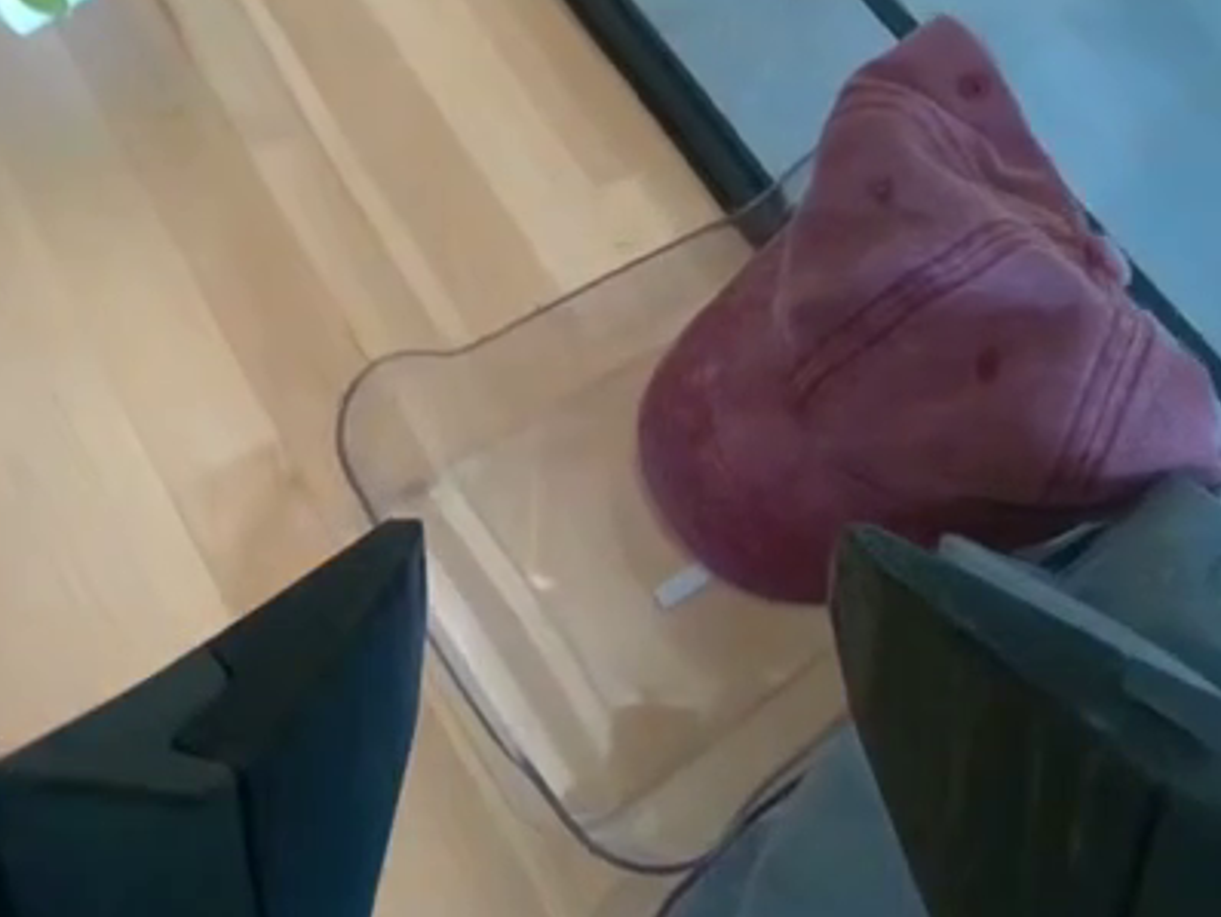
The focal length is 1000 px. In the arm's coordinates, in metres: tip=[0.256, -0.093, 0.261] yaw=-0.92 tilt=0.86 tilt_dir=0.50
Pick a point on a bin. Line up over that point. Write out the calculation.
Bin: pixel (513, 605)
Going straight down, the gripper lands at: (425, 837)
Error right in the image ≈ 0.029 m
Error up in the image ≈ 0.085 m
Image right, in the arm's axes = (cos(yaw), sin(yaw)) = (cos(-0.92), sin(-0.92)) = (0.606, -0.796)
Image up, in the arm's axes = (-sin(yaw), cos(yaw)) = (0.796, 0.606)
Move = error right × image right + error up × image up = 0.029 × (0.606, -0.796) + 0.085 × (0.796, 0.606) = (0.085, 0.028) m
Goal = tip + move = (0.256, -0.093) + (0.085, 0.028) = (0.341, -0.065) m
Length of the move = √(0.085² + 0.028²) = 0.089 m
Lined up before the move (within 0.02 m)? 0.089 ≥ 0.02, so no
